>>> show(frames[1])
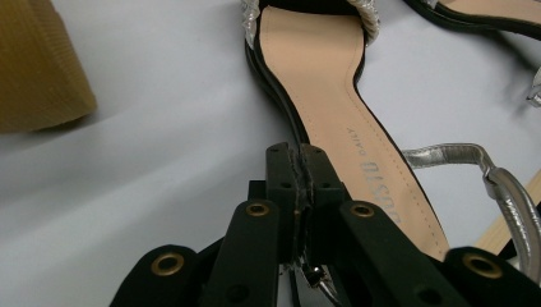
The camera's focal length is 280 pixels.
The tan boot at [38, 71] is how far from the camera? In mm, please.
The estimated depth of the tan boot at [38, 71] from the camera is 89 mm.
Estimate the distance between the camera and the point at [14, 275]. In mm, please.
Along the camera's viewing axis, the point at [14, 275] is 113 mm out.
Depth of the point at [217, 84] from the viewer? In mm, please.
Along the camera's viewing axis, the point at [217, 84] is 171 mm out.
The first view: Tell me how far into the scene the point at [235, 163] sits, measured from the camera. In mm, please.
Relative to the camera, the point at [235, 163] sits at a depth of 154 mm.
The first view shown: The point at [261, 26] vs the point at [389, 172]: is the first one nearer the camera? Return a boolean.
False
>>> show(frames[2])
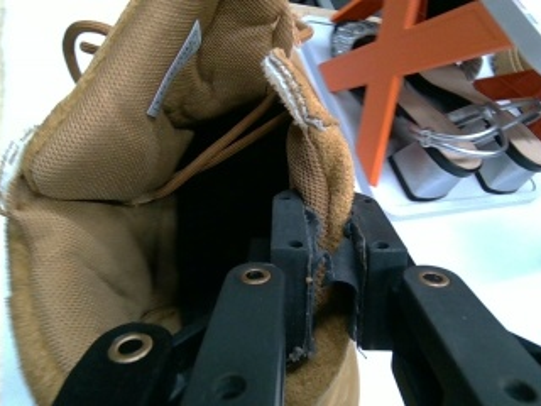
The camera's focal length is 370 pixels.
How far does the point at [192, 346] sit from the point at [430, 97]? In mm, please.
The point at [430, 97] and the point at [192, 346] are 401 mm apart.
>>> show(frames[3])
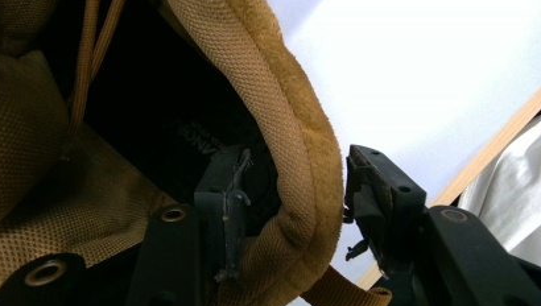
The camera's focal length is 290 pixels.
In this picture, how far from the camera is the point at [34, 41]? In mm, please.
The distance from the camera to the point at [34, 41] is 112 mm.
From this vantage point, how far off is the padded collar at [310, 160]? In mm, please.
Measured from the camera, the padded collar at [310, 160] is 73 mm away.
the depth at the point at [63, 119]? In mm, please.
The camera sees the point at [63, 119] at a depth of 97 mm.
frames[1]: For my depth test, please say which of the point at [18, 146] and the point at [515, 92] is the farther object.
Out of the point at [18, 146] and the point at [515, 92], the one further from the camera is the point at [515, 92].
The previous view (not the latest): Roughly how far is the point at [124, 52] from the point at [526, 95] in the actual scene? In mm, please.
A string stretched from the point at [124, 52] to the point at [526, 95] would measure 462 mm.
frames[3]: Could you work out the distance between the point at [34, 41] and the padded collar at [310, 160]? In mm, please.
The distance of the point at [34, 41] from the padded collar at [310, 160] is about 119 mm.
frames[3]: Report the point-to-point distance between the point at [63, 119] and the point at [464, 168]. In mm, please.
The segment joining the point at [63, 119] and the point at [464, 168] has a length of 255 mm.
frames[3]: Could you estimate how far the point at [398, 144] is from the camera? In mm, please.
Relative to the camera, the point at [398, 144] sits at a depth of 215 mm.
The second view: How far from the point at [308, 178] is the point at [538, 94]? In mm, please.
distance from the point at [538, 94] to the point at [308, 178] is roughly 425 mm
